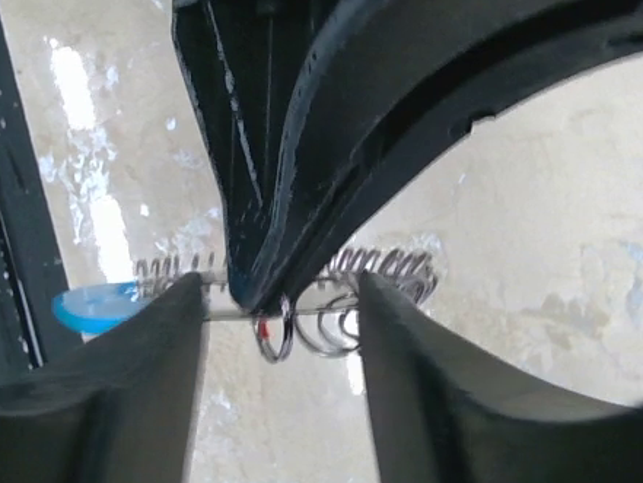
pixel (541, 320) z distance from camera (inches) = 19.1
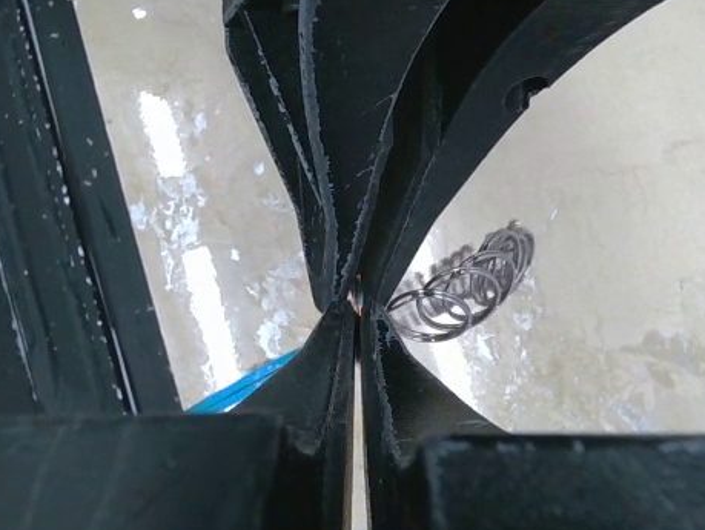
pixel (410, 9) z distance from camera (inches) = 3.3
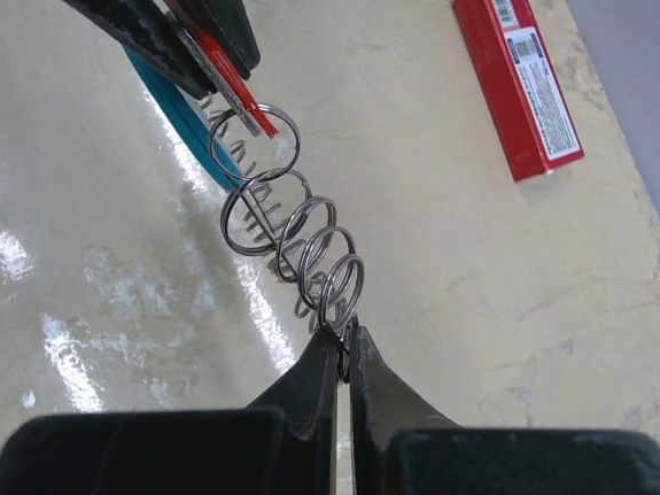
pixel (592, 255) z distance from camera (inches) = 17.6
